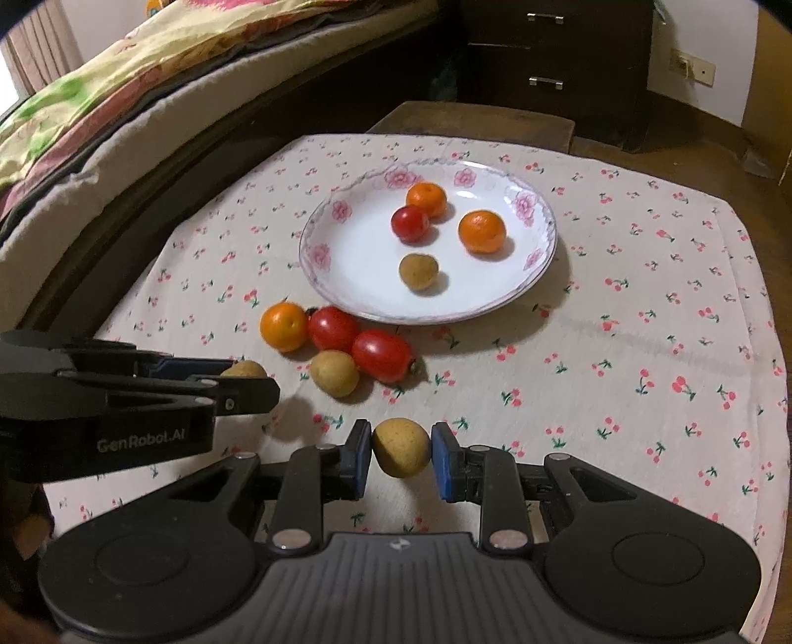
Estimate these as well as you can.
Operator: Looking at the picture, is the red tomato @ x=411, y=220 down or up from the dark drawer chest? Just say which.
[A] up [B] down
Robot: B
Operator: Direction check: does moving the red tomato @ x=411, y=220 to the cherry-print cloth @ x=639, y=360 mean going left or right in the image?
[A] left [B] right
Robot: B
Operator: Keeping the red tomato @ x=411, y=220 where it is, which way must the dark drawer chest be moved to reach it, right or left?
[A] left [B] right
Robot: A
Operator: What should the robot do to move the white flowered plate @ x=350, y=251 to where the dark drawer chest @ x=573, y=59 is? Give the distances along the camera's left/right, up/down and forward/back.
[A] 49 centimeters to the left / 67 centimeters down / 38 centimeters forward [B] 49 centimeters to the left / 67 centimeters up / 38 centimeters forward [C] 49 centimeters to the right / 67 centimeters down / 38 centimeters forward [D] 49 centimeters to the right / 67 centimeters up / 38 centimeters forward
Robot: D
